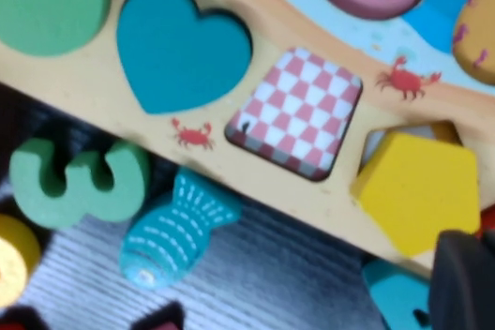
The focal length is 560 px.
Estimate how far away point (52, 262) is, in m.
0.187
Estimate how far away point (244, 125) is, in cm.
16.9
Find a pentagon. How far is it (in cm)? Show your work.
Location: (418, 188)
Edge pixels: (380, 227), (469, 150)
Apparent size = sqrt((469 - 380)^2 + (227 - 150)^2) = 118 px
Physical size ≈ 3.2 cm
Depth = focal length * physical size / apparent size = 560 * 3.2 / 118 = 15.2 cm
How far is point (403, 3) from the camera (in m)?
0.156
